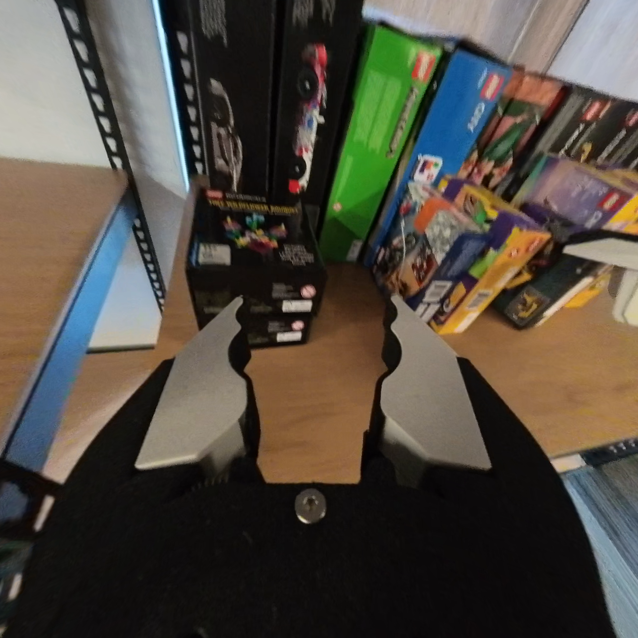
Question: What is the Euclidean distance between the surface at (105, 318) and the surface at (119, 473)? Roughly is fine. Spell it out.
Answer: Ninety-one centimetres.

Question: please estimate depth for the surface at (593, 257)
Roughly is fine. Spell it out.
Answer: Twenty-one centimetres.

Question: what is distance between the surface at (539, 186) and the surface at (173, 247)
Roughly is fine. Spell it out.
Answer: Seventy-three centimetres.

Question: In this picture, how far from the camera is the surface at (119, 473)? Roughly is fine. Spell it out.
Answer: Six centimetres.

